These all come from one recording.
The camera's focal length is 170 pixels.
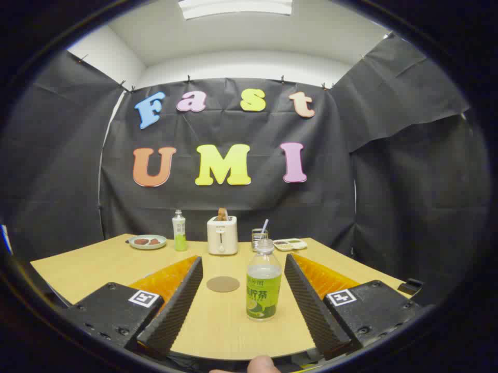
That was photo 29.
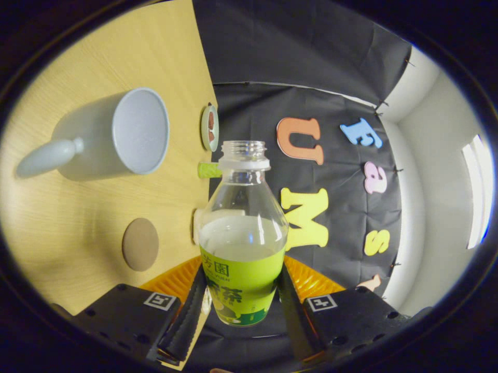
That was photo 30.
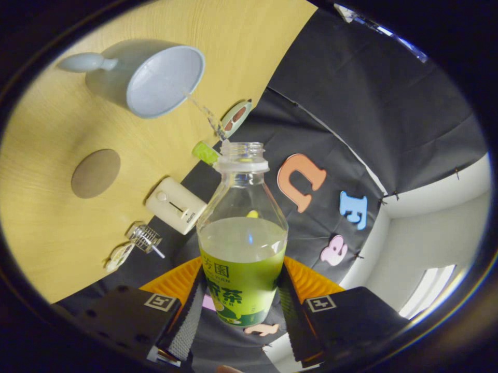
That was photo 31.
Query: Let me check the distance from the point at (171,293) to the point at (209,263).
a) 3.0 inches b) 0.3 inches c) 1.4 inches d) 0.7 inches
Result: c
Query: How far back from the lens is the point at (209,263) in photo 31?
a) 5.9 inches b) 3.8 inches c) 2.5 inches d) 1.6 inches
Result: b
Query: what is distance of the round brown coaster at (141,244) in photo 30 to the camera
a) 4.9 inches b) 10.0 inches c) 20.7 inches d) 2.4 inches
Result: b
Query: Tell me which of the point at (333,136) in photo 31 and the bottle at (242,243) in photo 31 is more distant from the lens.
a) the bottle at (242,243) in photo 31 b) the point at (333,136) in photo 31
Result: b
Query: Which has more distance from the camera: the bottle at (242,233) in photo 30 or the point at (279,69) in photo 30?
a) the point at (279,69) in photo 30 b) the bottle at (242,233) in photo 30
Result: a
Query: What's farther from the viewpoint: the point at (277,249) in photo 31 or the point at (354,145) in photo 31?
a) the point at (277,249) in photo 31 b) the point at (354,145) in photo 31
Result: b
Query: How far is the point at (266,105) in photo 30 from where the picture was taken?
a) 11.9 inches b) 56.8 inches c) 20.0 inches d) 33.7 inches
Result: d
